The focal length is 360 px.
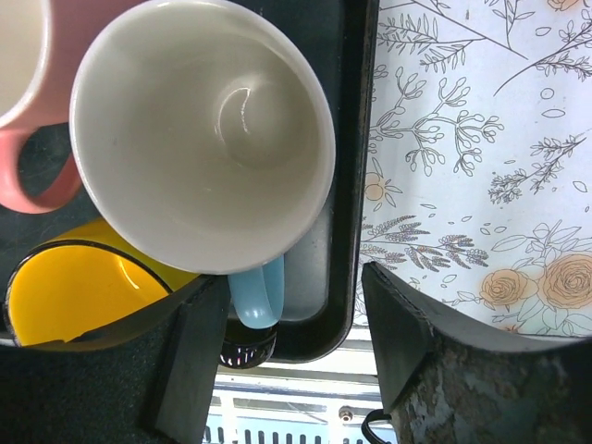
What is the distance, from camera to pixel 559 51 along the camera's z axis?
180 mm

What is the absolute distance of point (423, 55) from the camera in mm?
187

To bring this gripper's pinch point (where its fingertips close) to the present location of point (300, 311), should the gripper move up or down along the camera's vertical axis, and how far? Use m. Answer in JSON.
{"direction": "down", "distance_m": 0.039}

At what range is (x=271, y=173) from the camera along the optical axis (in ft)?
0.543

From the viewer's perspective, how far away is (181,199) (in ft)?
0.465

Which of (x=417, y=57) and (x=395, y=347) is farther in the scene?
(x=417, y=57)

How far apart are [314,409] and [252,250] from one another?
200mm

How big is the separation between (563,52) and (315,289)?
18.7 cm

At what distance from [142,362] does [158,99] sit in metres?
0.101

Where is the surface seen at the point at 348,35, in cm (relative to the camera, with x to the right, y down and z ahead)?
(2.5, -9.7, 18.2)

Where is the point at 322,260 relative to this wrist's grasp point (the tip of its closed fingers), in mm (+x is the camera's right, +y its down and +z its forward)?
(15, 3, 80)

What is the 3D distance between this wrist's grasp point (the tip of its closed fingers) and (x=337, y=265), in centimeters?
7.9

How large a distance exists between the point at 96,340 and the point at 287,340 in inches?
7.11

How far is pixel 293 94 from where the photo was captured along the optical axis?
0.163 metres

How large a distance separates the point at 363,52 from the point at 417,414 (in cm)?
15.0

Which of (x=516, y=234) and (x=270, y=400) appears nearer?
(x=516, y=234)

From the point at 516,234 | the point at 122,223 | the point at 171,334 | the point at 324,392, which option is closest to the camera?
the point at 171,334

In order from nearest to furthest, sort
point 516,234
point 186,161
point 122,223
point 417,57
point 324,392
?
point 122,223
point 186,161
point 417,57
point 516,234
point 324,392

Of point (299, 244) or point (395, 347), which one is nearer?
point (395, 347)

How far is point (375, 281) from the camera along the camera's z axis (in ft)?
0.414

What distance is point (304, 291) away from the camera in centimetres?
23.9

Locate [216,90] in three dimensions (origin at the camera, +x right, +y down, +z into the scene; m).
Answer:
(-0.036, -0.060, 0.158)

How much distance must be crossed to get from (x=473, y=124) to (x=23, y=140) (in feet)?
0.685

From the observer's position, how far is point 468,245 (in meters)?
0.219

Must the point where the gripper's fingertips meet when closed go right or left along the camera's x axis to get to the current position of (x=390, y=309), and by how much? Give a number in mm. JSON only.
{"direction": "right", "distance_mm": 27}

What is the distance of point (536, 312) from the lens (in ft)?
0.755

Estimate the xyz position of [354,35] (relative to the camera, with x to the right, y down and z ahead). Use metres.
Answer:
(0.027, -0.094, 0.177)
